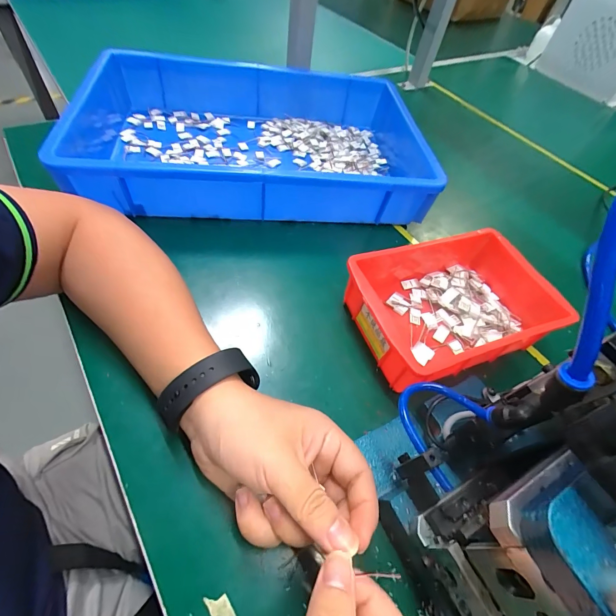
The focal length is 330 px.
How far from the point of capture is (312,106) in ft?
1.783

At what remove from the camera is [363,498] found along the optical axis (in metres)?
0.206

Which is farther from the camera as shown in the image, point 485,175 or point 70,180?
point 485,175

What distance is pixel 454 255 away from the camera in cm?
39.8

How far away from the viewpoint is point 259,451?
0.201 metres

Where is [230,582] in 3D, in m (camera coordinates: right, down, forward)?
(-0.051, 0.181, 0.220)

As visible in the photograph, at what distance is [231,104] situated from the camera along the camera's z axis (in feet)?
1.680

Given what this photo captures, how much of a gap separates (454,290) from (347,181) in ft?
0.562

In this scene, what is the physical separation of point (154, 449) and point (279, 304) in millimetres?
175

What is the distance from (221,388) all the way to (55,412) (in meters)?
0.930

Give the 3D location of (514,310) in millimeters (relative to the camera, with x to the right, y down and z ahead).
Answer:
(233, 2, 376)

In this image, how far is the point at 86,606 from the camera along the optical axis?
0.340 meters

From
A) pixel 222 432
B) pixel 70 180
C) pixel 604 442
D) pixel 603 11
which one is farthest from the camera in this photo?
pixel 603 11

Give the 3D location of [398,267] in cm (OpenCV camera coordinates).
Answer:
(10.2, -4.6, 37.5)

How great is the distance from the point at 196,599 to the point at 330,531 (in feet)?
0.353

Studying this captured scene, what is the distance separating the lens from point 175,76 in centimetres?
47.7

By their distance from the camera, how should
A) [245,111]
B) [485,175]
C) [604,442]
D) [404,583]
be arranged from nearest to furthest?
1. [604,442]
2. [404,583]
3. [245,111]
4. [485,175]

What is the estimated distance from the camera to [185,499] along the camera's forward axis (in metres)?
0.246

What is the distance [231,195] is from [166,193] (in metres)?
0.069

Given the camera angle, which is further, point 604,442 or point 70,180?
point 70,180

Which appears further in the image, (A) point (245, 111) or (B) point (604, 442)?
(A) point (245, 111)

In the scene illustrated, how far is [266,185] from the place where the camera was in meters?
0.362

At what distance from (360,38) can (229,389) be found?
86.6cm
